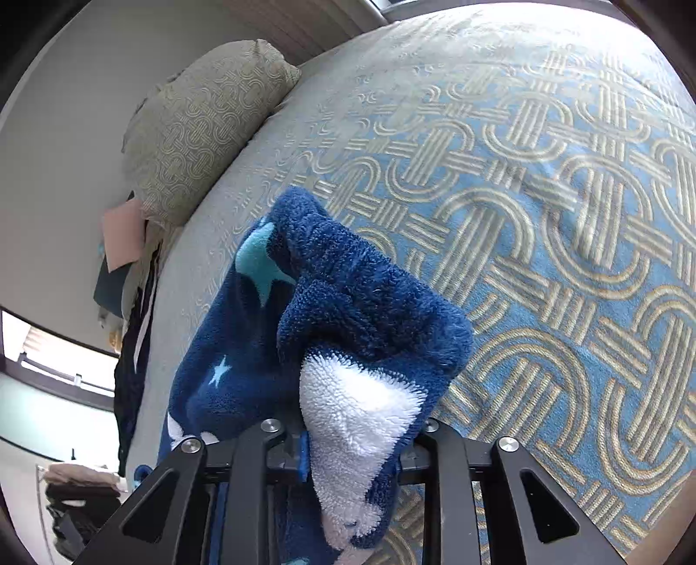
Question: Guess how far the point at (452,282) is from the lens. I need it in mm.
Answer: roughly 133 mm

Question: does the beige patterned pillow near (204,121) exceed 1000 mm in distance from the camera
(Y/N)
Answer: N

Question: depth of the pants near (360,330)
I need it in mm.
Answer: roughly 87 mm

Question: How far is the point at (473,245) from me, looking through this camera? I need it in mm.
Answer: roughly 130 mm

Question: Can you estimate how far the pants near (360,330) is from the point at (320,392)? I need it in mm.
Answer: roughly 24 mm

Question: Does the camera see the point at (216,240) from a shorter distance than the point at (399,247)? (Y/N)
Answer: N

Question: Order the point at (435,456) and the point at (178,312) by distance to the camera: which is closest?
Answer: the point at (435,456)

Question: If I'm looking through this camera, how far away is the point at (320,392)? I need it in mm.
Answer: roughly 83 mm

